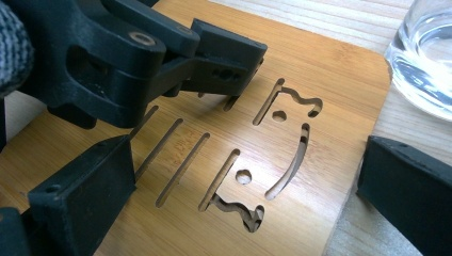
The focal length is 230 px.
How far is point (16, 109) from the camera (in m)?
0.137
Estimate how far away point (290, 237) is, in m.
0.074
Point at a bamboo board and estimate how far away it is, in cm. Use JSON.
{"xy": [335, 72], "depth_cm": 9.7}
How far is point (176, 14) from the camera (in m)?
0.133
